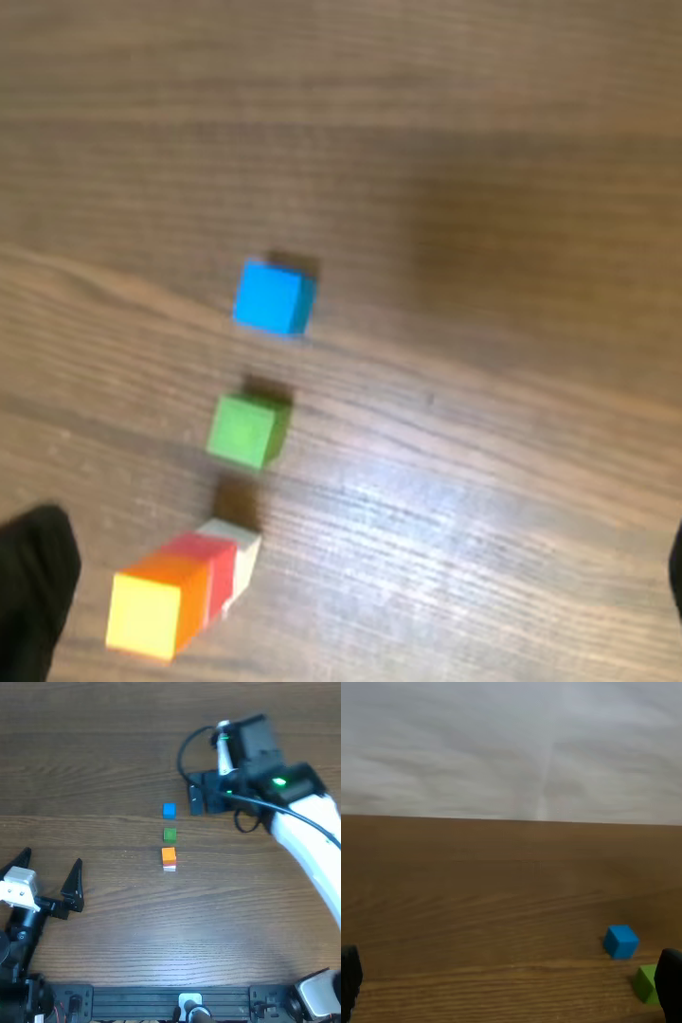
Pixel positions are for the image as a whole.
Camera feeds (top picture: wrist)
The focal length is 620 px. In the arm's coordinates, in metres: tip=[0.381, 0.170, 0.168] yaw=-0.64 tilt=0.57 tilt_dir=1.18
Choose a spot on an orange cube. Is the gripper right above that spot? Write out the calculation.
Orange cube: at (148, 610)
Spot straight below the gripper: (437, 437)
Offset right in the image ~ -0.100 m
Offset up in the image ~ -0.060 m
Image right, in the arm's axes = (cos(yaw), sin(yaw)) = (cos(-0.64), sin(-0.64)) = (0.802, -0.597)
Image up, in the arm's axes = (-sin(yaw), cos(yaw)) = (0.597, 0.802)
Move = offset right * image right + offset up * image up = -0.100 * (0.802, -0.597) + (-0.060) * (0.597, 0.802) = (-0.116, 0.012) m
Target = tip + move = (0.381, 0.170) + (-0.116, 0.012) = (0.265, 0.182) m
Distance to move = sqrt((-0.116)**2 + 0.012**2) = 0.117 m
Lined up (within 0.02 m)? 0.117 >= 0.02, so no
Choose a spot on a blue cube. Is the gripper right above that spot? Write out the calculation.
Blue cube: at (273, 298)
Spot straight below the gripper: (437, 437)
Offset right in the image ~ -0.073 m
Offset up in the image ~ 0.061 m
Image right, in the arm's axes = (cos(yaw), sin(yaw)) = (cos(-0.64), sin(-0.64)) = (0.802, -0.597)
Image up, in the arm's axes = (-sin(yaw), cos(yaw)) = (0.597, 0.802)
Move = offset right * image right + offset up * image up = -0.073 * (0.802, -0.597) + 0.061 * (0.597, 0.802) = (-0.022, 0.093) m
Target = tip + move = (0.381, 0.170) + (-0.022, 0.093) = (0.359, 0.263) m
Distance to move = sqrt((-0.022)**2 + 0.093**2) = 0.096 m
Lined up (within 0.02 m)? 0.096 >= 0.02, so no
